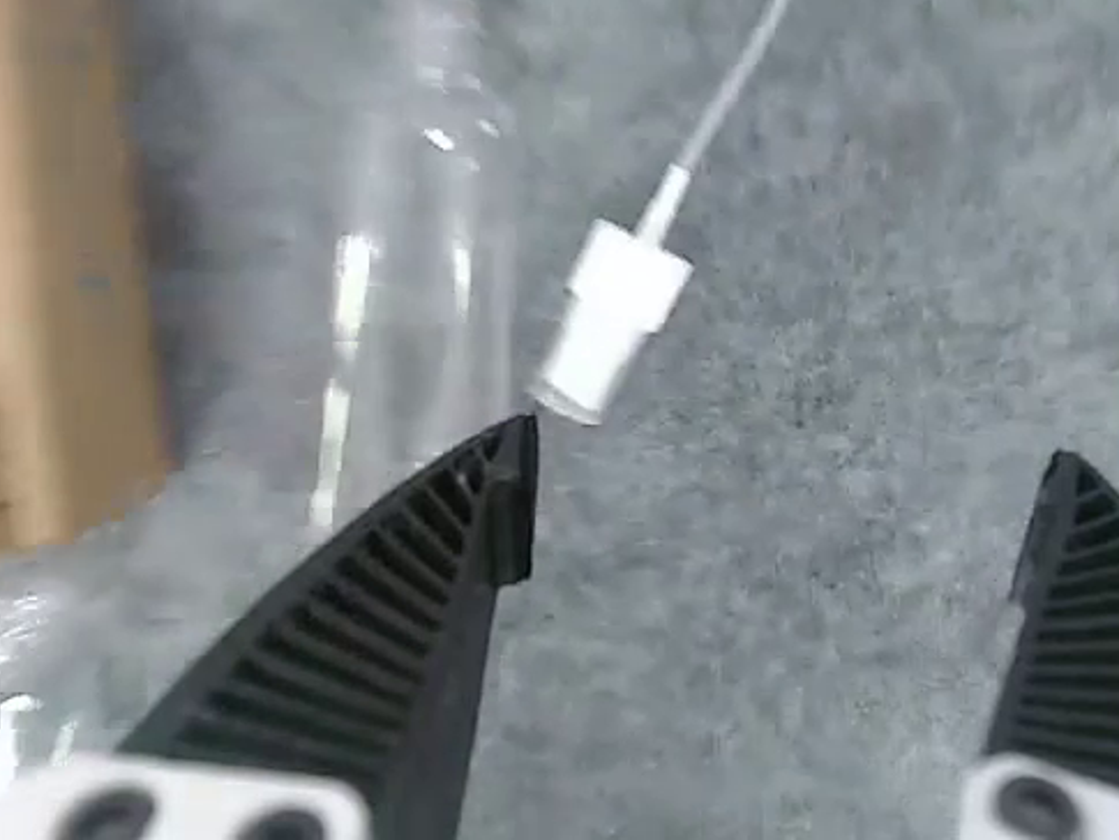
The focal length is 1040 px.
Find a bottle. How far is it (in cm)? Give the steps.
Pixel: (407, 264)
Edge pixels: (335, 256), (514, 273)
Span in pixels = sqrt((514 - 335)^2 + (273 - 256)^2) = 180 px
Actual span: about 4.2 cm
Distance = focal length * actual span / span in pixels = 1040 * 4.2 / 180 = 24.3 cm
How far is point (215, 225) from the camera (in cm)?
24.4
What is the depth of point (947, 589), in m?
0.249
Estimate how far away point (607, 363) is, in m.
0.245
